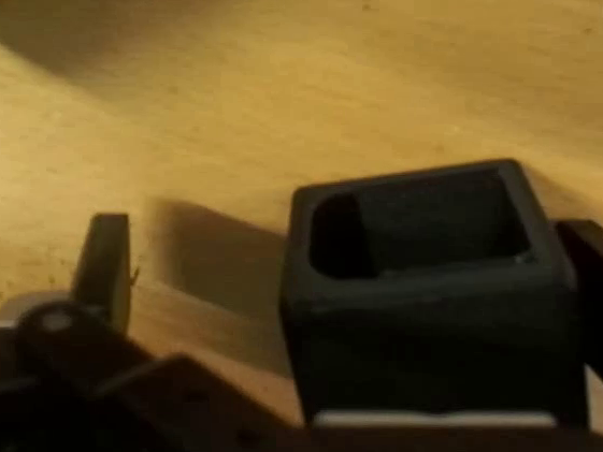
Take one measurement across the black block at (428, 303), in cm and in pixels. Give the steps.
Physical span ≈ 4.5 cm
Endpoints: (282, 318), (575, 289)
Span in pixels = √((575 - 282)² + (318 - 289)²) = 294 px
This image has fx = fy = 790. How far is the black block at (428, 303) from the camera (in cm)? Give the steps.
Depth = focal length × physical span / span in pixels = 790 × 4.5 / 294 = 12.1 cm
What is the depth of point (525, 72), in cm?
14.6
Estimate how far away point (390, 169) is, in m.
0.158
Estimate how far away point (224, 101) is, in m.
0.159
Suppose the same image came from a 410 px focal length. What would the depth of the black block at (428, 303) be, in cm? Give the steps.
Depth = focal length × physical span / span in pixels = 410 × 4.5 / 294 = 6.3 cm
